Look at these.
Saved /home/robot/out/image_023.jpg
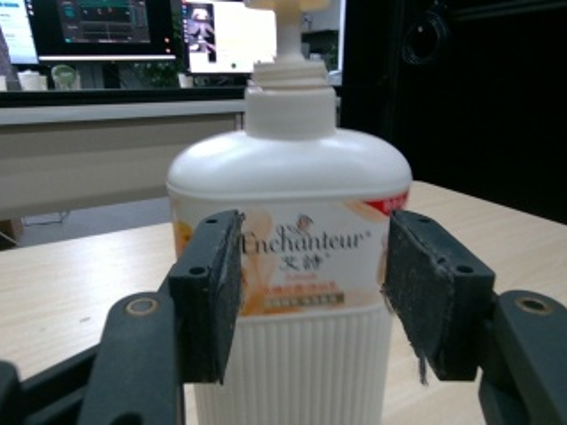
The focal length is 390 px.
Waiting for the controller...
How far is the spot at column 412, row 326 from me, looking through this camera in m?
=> 0.087
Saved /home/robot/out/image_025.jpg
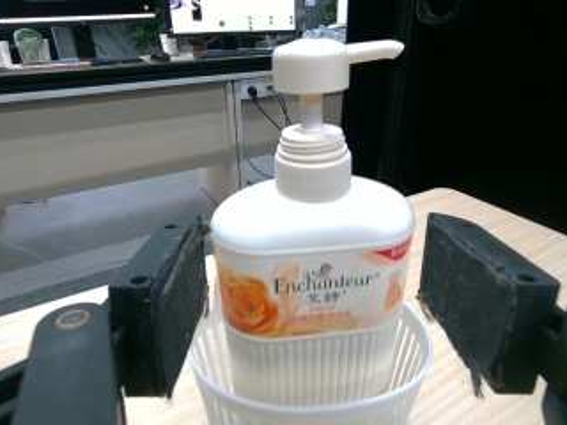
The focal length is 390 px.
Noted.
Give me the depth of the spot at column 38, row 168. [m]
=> 1.416
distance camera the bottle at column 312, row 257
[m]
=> 0.170
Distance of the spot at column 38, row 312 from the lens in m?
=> 0.386
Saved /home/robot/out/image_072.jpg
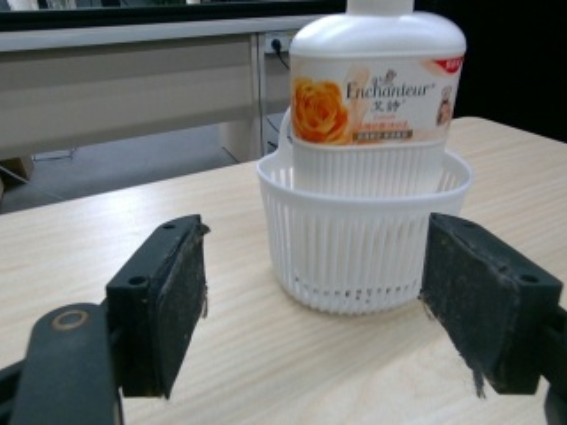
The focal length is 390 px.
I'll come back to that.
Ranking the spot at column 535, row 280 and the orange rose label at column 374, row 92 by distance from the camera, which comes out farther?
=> orange rose label at column 374, row 92
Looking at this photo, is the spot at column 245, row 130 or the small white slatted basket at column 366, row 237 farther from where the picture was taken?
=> spot at column 245, row 130
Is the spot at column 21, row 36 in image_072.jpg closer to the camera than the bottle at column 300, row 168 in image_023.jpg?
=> No.
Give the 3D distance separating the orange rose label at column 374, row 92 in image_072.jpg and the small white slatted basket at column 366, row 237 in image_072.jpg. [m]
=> 0.084
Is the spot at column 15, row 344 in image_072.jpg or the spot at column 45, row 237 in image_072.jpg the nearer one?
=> spot at column 15, row 344 in image_072.jpg
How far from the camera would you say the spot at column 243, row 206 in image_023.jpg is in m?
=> 0.135
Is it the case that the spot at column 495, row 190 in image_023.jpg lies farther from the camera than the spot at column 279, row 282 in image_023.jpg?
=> Yes.
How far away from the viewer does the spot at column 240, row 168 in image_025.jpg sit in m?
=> 1.785
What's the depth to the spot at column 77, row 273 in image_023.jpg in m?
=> 0.421
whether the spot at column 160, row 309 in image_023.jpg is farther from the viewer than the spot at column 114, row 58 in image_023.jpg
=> No.
